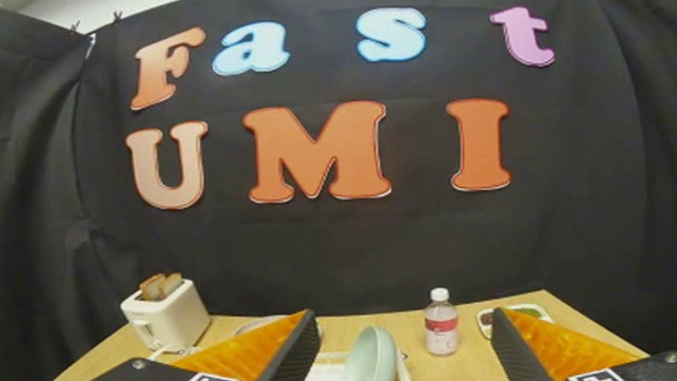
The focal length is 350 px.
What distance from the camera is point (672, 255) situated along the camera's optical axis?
60.7cm

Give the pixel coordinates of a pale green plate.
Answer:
(366, 373)

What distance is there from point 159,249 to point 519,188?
1051 mm

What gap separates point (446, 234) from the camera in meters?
0.854

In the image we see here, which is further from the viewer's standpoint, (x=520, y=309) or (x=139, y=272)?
(x=139, y=272)

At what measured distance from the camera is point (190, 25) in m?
0.842

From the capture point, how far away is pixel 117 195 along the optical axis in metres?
0.923

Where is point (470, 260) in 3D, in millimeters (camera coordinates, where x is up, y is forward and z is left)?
(-215, 857, -349)

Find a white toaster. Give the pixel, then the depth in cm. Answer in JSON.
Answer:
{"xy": [168, 313], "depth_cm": 61.1}

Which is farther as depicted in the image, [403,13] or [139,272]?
[139,272]

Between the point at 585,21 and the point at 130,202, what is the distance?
151.9 cm

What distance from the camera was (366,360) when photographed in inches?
20.00

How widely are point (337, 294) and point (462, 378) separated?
18.28 inches

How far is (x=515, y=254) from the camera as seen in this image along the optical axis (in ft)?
2.768

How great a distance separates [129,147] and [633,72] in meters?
1.547

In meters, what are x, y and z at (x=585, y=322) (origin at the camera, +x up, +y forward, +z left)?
(-0.344, 0.572, -0.539)

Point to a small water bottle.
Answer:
[441, 322]

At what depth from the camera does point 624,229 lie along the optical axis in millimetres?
751

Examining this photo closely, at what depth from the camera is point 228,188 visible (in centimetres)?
89.1
